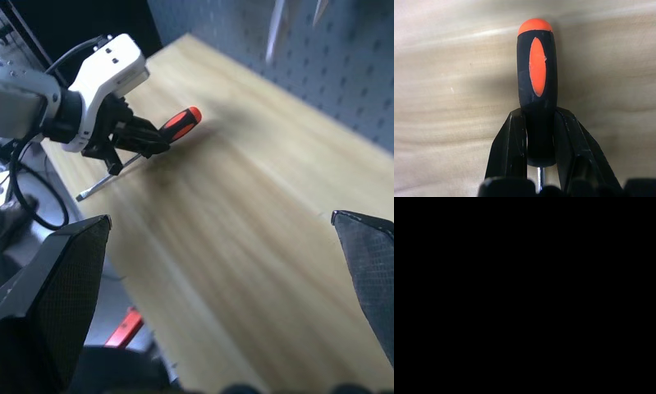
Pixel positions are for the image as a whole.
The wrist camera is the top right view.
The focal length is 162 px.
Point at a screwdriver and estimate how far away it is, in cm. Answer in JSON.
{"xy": [537, 86], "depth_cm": 8.6}
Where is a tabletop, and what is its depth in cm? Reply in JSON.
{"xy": [443, 82], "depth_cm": 12.2}
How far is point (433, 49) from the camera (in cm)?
12.2
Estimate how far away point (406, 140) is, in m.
0.126
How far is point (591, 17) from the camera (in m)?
0.106
